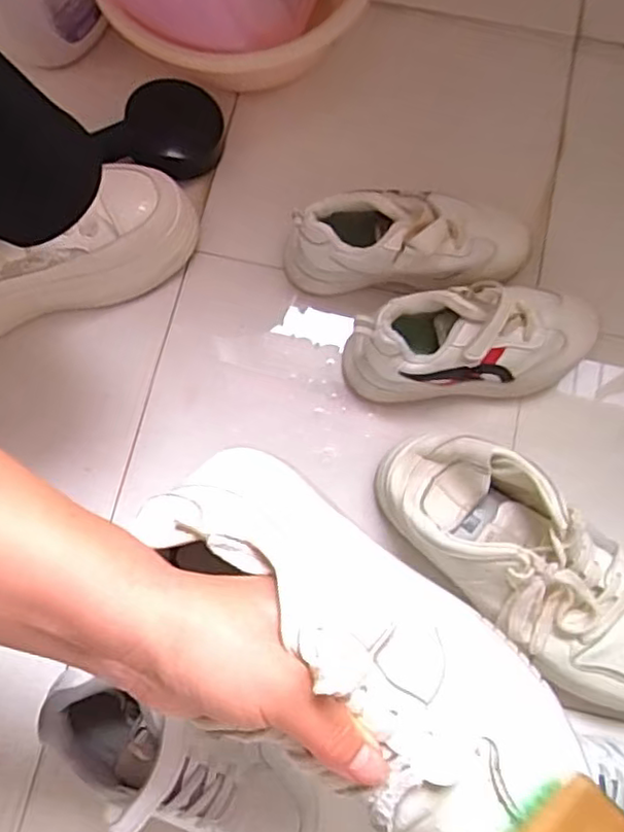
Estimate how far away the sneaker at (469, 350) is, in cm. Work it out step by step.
Edges: (343, 350), (596, 338)
Real span parallel to the image plane ≈ 19.1 cm
Span in pixels = √((596 − 343)² + (350 − 338)²) = 253 px
Focal length ≈ 660 px
Distance from the camera = focal length × real span ÷ span in pixels = 660 × 19.1 ÷ 253 = 49.8 cm
